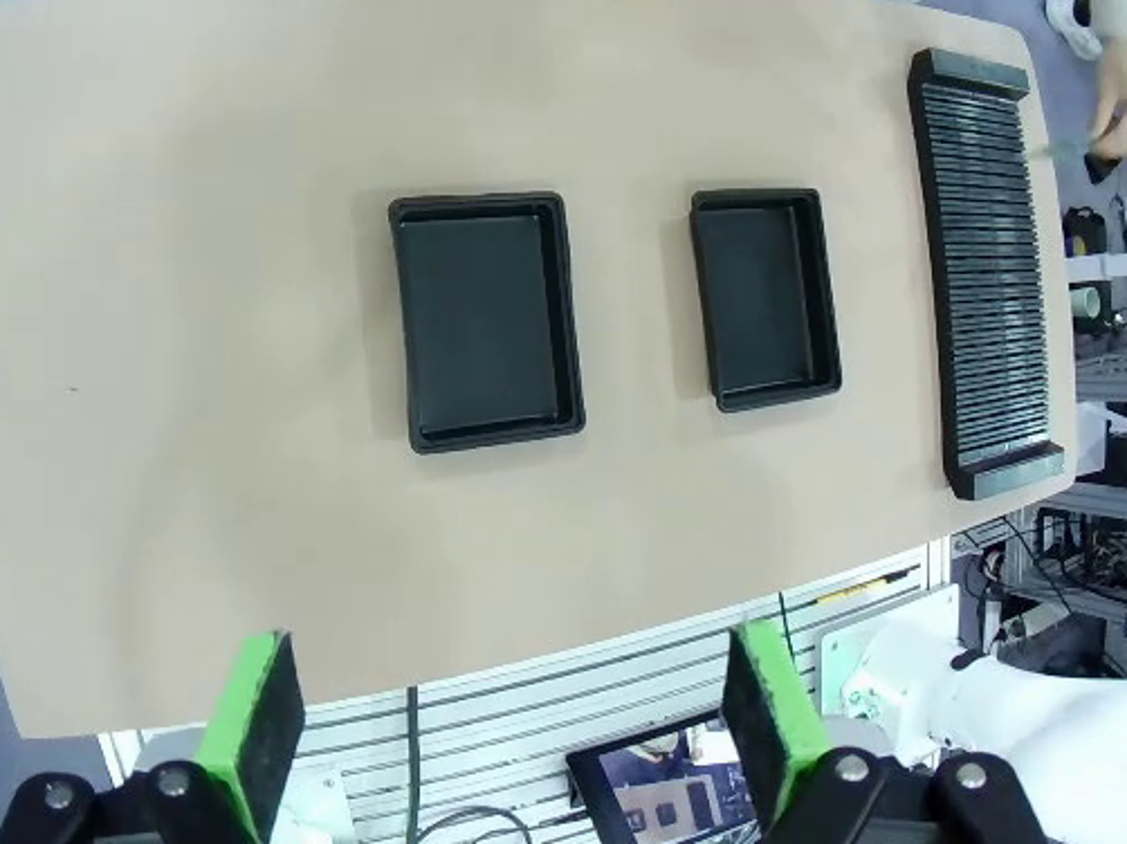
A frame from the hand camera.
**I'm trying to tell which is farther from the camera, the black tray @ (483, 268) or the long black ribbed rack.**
the long black ribbed rack

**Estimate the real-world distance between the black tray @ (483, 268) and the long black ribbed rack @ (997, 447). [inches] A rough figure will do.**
roughly 24 inches

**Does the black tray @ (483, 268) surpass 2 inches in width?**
yep

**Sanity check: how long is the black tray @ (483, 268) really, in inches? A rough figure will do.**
roughly 7 inches

